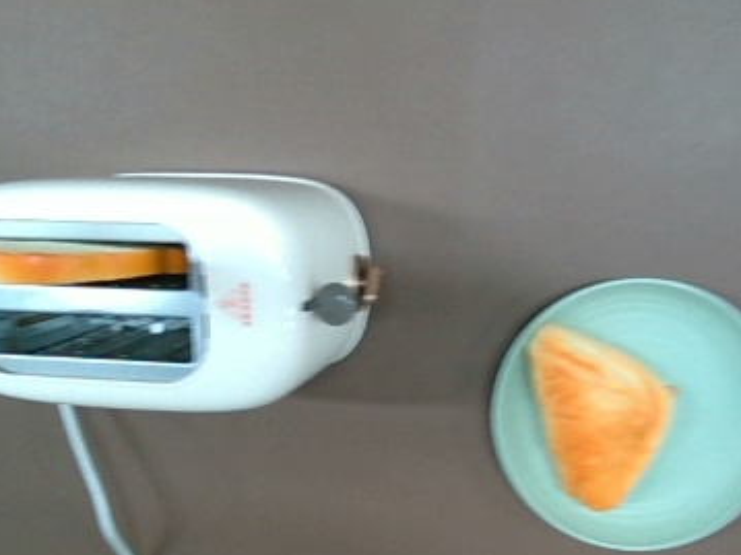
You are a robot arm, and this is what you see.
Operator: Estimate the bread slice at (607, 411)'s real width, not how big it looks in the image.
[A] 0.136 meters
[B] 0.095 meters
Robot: [B]
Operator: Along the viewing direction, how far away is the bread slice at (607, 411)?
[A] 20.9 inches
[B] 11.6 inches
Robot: [A]
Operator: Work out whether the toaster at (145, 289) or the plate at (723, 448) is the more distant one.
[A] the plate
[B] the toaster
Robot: [A]
